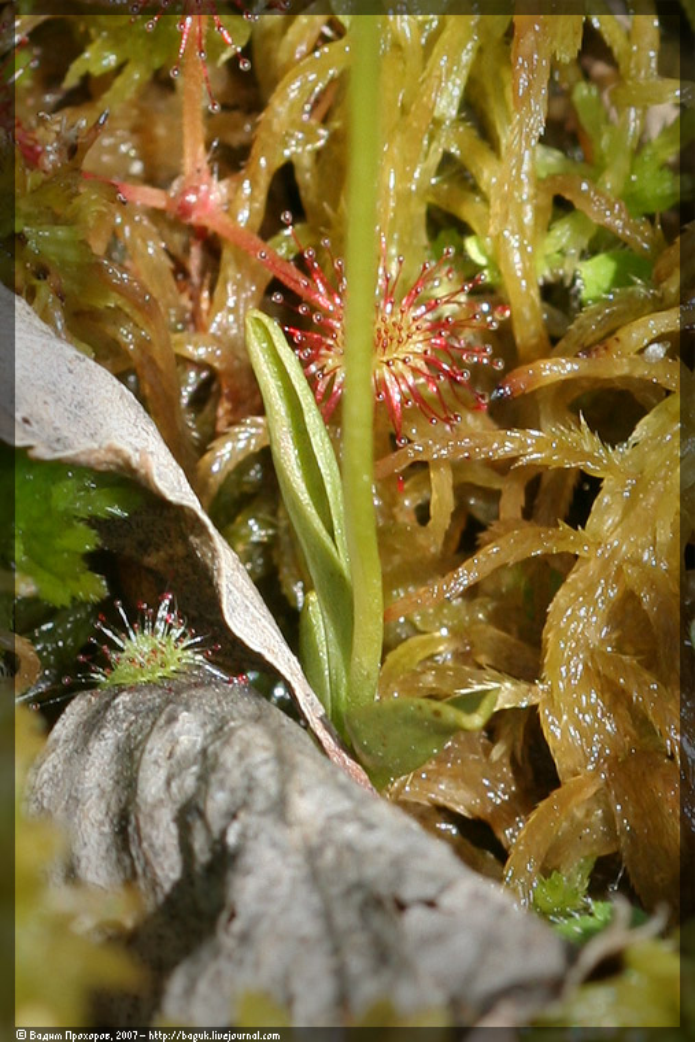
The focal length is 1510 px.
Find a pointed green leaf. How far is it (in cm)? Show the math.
Location: (309, 488)
Opposite edges: (259, 311), (337, 723)
Span in pixels = √((337 - 259)² + (723 - 311)²) = 419 px
True span ≈ 2.4 cm
Depth = focal length × true span / span in pixels = 1510 × 2.4 / 419 = 8.6 cm
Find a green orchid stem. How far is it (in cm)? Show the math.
Location: (359, 366)
Opposite edges: (348, 712), (365, 15)
Span in pixels = √((365 - 348)² + (712 - 15)²) = 697 px
True span ≈ 3.5 cm
Depth = focal length × true span / span in pixels = 1510 × 3.5 / 697 = 7.6 cm
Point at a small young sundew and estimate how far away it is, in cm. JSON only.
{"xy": [151, 649], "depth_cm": 8.5}
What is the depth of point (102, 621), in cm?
9.2
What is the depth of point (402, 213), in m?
0.103
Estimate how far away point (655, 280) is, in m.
0.104
